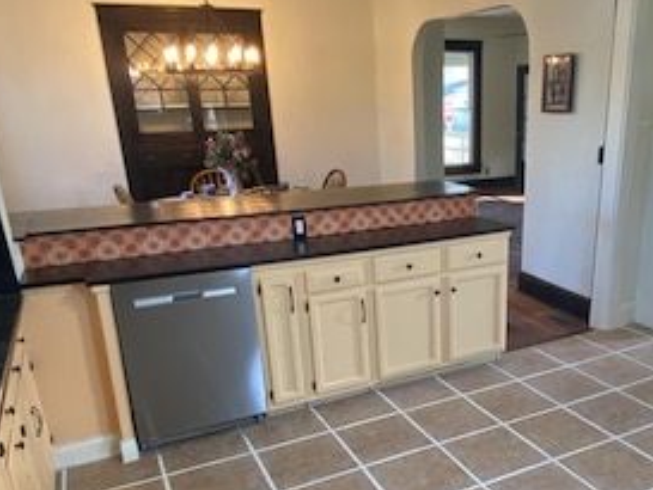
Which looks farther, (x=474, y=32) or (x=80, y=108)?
(x=474, y=32)

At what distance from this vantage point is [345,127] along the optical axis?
23.7 feet

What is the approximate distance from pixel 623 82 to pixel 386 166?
12.1 ft

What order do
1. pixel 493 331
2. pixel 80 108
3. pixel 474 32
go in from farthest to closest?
pixel 474 32 > pixel 80 108 > pixel 493 331

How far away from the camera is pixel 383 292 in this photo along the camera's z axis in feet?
11.3

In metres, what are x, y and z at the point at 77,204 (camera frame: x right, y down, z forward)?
(-2.21, -0.32, 6.59)

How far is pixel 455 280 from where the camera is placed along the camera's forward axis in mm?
3605

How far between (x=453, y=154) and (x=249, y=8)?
183 inches

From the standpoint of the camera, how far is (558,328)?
4330 millimetres

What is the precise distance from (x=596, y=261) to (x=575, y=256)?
281 mm

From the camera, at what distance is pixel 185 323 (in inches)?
121

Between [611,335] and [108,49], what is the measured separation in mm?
4975

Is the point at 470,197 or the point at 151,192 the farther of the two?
the point at 151,192

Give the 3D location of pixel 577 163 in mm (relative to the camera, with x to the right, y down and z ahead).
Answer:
(1726, -541, 4342)

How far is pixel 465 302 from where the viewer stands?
367 centimetres

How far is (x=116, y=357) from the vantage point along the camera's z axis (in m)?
3.02

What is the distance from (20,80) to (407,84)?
3434 millimetres

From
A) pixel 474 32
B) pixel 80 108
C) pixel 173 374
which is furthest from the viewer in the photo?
pixel 474 32

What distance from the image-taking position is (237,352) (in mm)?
3184

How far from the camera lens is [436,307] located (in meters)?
3.59

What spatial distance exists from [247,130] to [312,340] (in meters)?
4.01

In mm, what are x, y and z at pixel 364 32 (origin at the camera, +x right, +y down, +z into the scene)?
(473, -2159, 7148)

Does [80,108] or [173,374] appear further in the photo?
[80,108]
